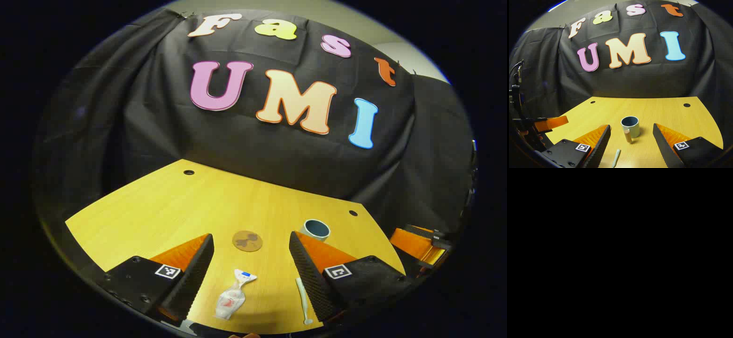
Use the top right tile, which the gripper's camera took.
1. From the camera, how far is point (680, 106), in centimeters? Digits only.
45.4
2. Point (682, 140) or the cup near (630, 126): which one is farther away from the camera?
cup near (630, 126)
3. Judging by depth only, is point (684, 80) nearer to the viewer than point (584, 50)?
Yes.
4. Quick one: depth of point (634, 24), in centimeters? Digits only.
61.1
5. From where this photo was taken, how far away is point (599, 28), in centimeters? Digits only.
72.8
6. What is the distance between the camera and point (620, 68), in centimeters? Digits only.
76.4
